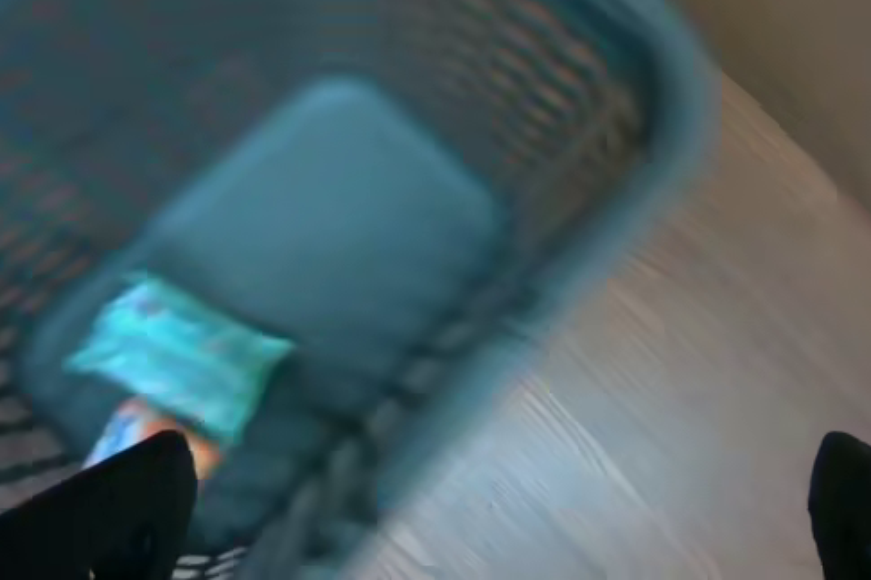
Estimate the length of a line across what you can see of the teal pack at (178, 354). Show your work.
Physical span ~ 12.8 cm
Opposite edges: (100, 315), (260, 395)
Span in the image = sqrt((260 - 100)**2 + (395 - 315)**2) = 179 px
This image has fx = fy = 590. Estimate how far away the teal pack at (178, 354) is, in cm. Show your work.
Depth = focal length * physical span / span in the image = 590 * 12.8 / 179 = 42.2 cm
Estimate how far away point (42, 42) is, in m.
0.290
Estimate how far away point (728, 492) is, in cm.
51.6
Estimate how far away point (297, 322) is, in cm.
46.3
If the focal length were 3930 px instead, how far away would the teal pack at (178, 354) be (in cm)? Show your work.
Depth = focal length * physical span / span in the image = 3930 * 12.8 / 179 = 281.0 cm
